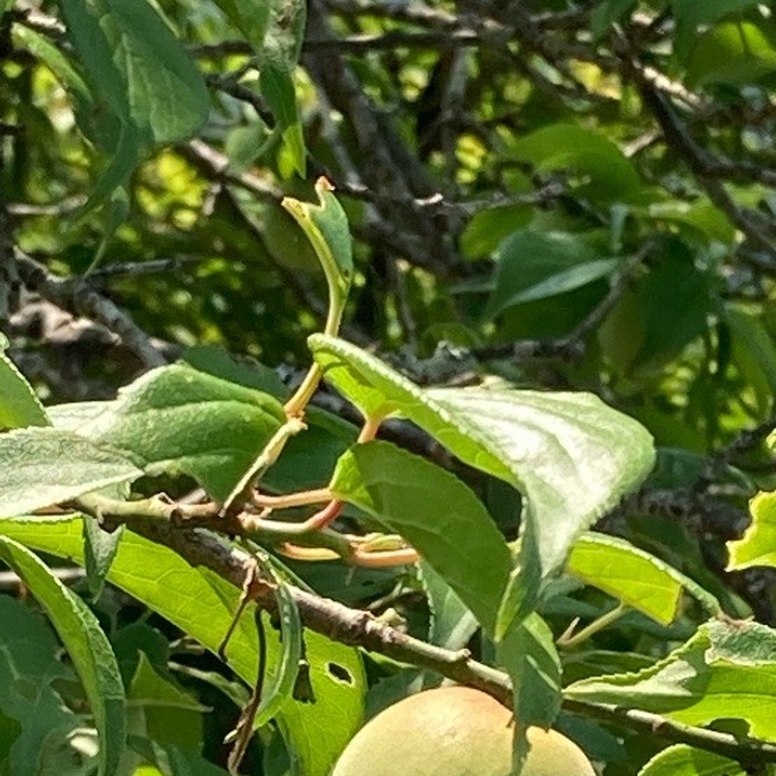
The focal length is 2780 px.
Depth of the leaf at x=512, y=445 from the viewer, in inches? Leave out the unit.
14.1
